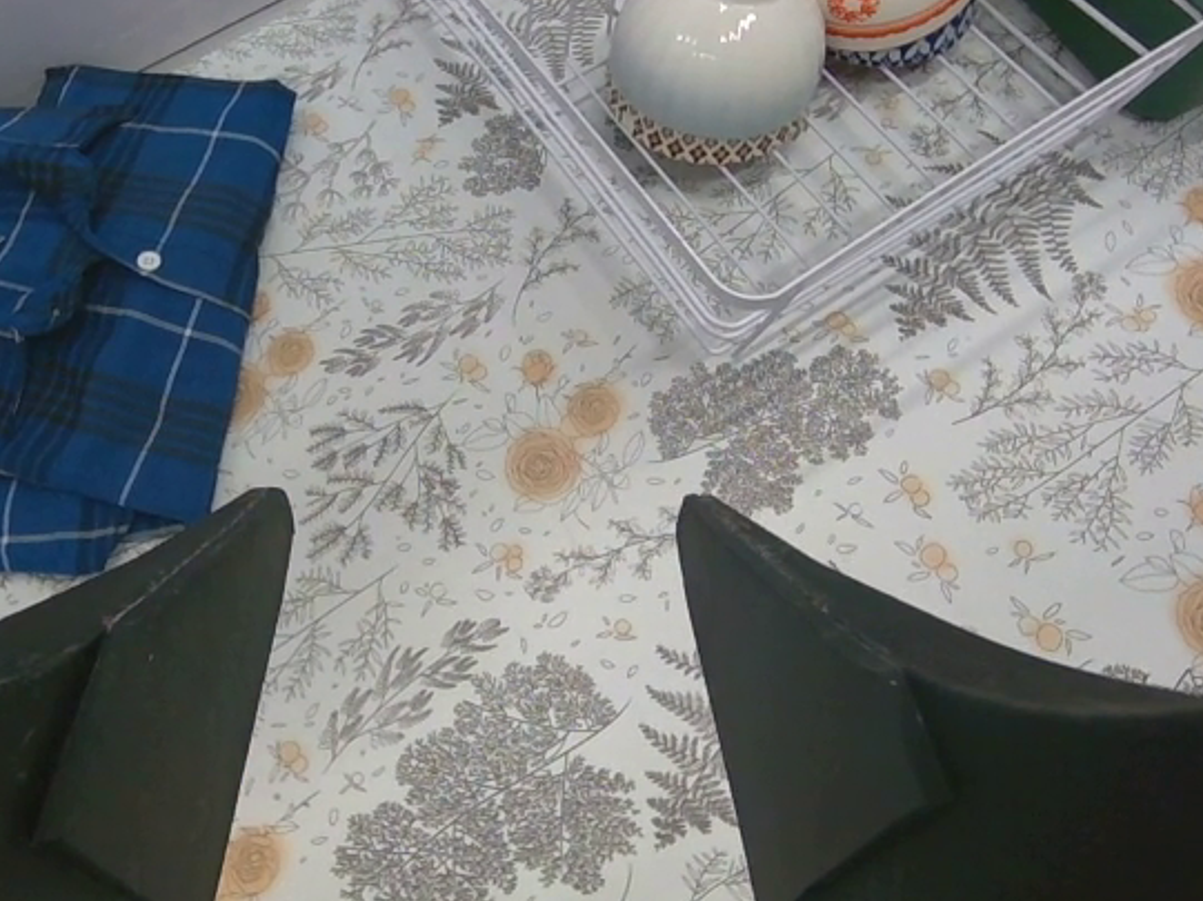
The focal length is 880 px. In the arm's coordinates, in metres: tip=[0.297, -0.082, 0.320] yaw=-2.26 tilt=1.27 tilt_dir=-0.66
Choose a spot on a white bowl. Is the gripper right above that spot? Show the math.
White bowl: at (717, 43)
Going straight down, the gripper lands at: (546, 678)
Gap right in the picture ≈ 0.095 m
Gap up in the picture ≈ 0.296 m
Picture right, in the arm's axes = (cos(yaw), sin(yaw)) = (cos(-2.26), sin(-2.26)) = (-0.636, -0.772)
Picture up, in the arm's axes = (-sin(yaw), cos(yaw)) = (0.772, -0.636)
Move = gap right × picture right + gap up × picture up = 0.095 × (-0.636, -0.772) + 0.296 × (0.772, -0.636) = (0.168, -0.262) m
New position = tip + move = (0.297, -0.082) + (0.168, -0.262) = (0.465, -0.344) m
Length of the move = √(0.168² + (-0.262)²) = 0.311 m
Lined up (within 0.02 m)? 0.311 ≥ 0.02, so no
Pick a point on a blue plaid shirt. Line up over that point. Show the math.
Blue plaid shirt: at (50, 276)
Going straight down, the gripper lands at: (546, 678)
Gap right in the picture ≈ -0.279 m
Gap up in the picture ≈ 0.216 m
Picture right, in the arm's axes = (cos(yaw), sin(yaw)) = (cos(-2.26), sin(-2.26)) = (-0.636, -0.772)
Picture up, in the arm's axes = (-sin(yaw), cos(yaw)) = (0.772, -0.636)
Move = gap right × picture right + gap up × picture up = -0.279 × (-0.636, -0.772) + 0.216 × (0.772, -0.636) = (0.344, 0.078) m
New position = tip + move = (0.297, -0.082) + (0.344, 0.078) = (0.641, -0.004) m
Length of the move = √(0.344² + 0.078²) = 0.353 m
Lined up before moving (within 0.02 m)? 0.353 ≥ 0.02, so no
